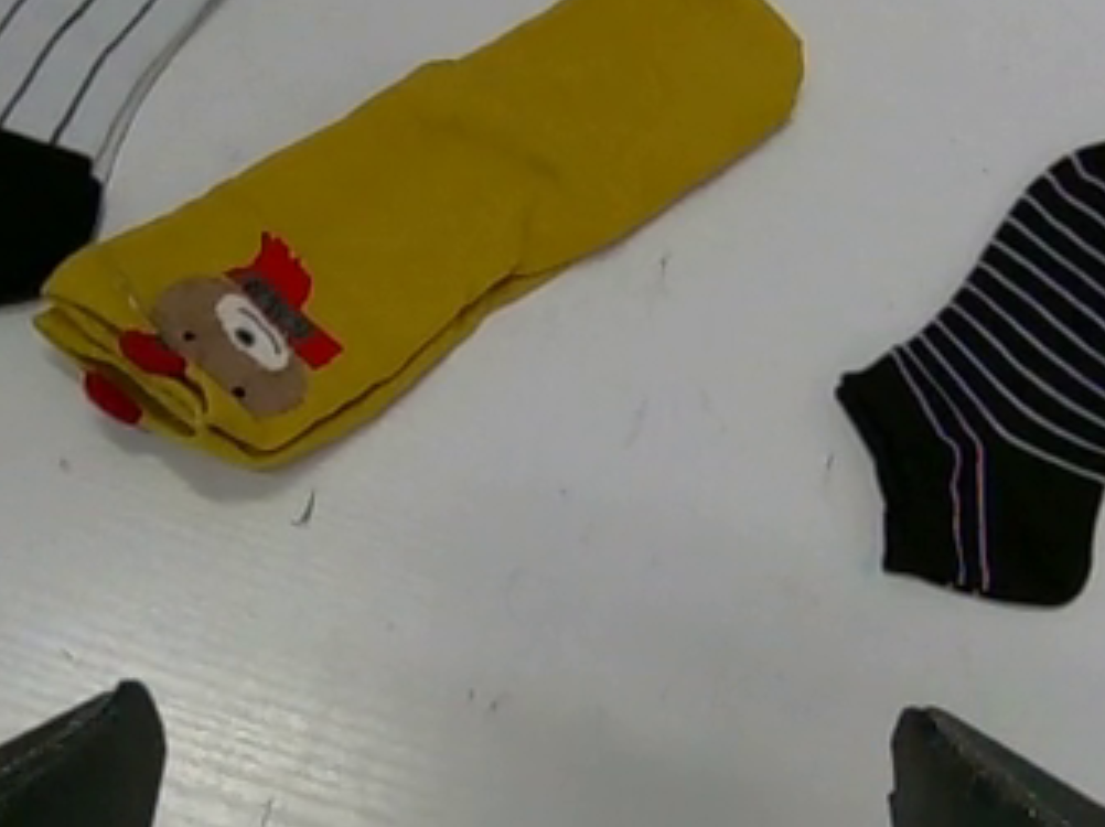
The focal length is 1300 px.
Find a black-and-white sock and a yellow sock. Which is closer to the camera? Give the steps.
Black-and-white sock: at (994, 421), depth ≈ 43.3 cm
Yellow sock: at (253, 322), depth ≈ 38.4 cm
Comparison: 38.4 < 43.3
Answer: yellow sock
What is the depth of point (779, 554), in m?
0.409
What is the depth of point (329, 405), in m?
0.376
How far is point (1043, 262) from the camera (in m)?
0.457
